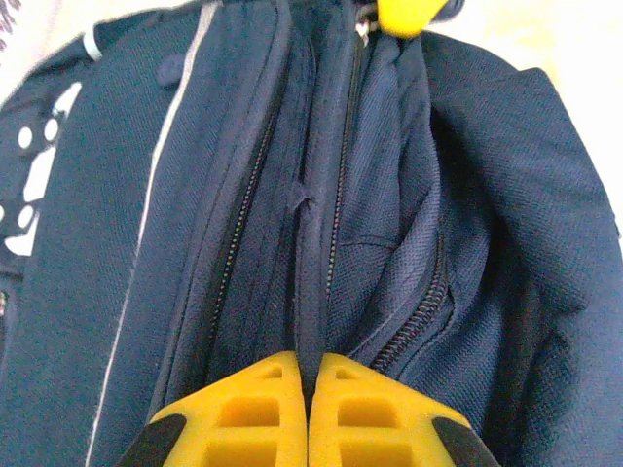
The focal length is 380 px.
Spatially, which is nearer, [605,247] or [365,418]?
[365,418]

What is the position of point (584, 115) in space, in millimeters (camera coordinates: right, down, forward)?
(131, -57, 178)

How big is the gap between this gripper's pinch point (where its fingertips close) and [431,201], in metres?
0.059

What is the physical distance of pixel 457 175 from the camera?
12.8 centimetres

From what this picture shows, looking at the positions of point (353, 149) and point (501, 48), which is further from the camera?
point (501, 48)

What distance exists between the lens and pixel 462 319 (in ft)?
0.371

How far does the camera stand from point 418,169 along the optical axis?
0.118 meters

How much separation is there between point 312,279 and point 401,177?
50 mm

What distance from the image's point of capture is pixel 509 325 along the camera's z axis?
0.357 feet

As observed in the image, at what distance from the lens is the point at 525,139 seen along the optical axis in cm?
10.9

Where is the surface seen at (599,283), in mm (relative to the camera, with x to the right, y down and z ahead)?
(73, 12, 93)

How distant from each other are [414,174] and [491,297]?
0.044m

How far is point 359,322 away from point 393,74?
3.40 inches

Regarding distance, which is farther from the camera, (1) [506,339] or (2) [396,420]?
(1) [506,339]

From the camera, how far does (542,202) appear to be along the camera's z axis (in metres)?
0.101

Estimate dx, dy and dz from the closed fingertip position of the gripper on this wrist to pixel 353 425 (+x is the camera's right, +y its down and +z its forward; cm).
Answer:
(0.9, 0.2, -2.1)

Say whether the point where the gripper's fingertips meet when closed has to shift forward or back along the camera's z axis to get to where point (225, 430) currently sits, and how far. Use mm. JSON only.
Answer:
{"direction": "back", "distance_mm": 34}

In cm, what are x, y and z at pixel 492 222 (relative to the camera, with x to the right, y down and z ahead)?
(5.8, -0.4, 11.9)

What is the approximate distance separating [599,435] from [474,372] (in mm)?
29

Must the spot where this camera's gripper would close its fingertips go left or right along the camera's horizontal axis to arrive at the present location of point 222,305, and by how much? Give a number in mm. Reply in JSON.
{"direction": "left", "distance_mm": 24}

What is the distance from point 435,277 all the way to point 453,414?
1.92 inches

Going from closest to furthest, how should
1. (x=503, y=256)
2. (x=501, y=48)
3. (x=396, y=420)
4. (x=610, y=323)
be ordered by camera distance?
1. (x=396, y=420)
2. (x=610, y=323)
3. (x=503, y=256)
4. (x=501, y=48)

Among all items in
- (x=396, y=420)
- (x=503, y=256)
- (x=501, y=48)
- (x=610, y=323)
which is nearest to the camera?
(x=396, y=420)

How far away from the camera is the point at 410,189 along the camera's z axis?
0.387 feet

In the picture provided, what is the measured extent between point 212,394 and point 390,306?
0.052m

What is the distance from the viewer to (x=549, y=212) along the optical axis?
0.328 ft

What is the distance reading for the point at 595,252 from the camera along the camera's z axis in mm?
96
